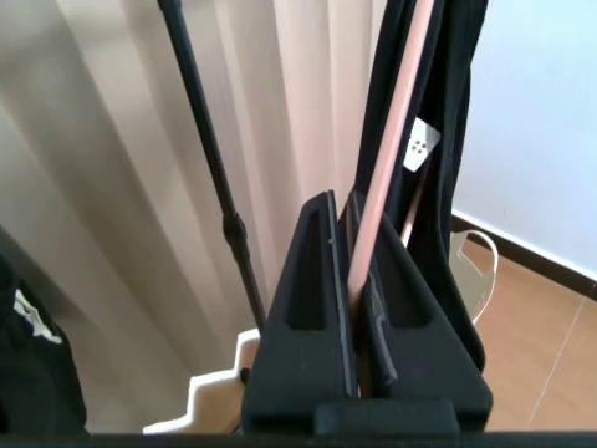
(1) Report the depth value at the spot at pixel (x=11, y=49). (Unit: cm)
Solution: 50.8
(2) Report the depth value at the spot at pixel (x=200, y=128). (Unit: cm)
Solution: 48.0
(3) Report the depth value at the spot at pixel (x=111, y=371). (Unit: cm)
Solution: 89.5
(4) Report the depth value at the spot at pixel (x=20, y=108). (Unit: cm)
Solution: 54.9
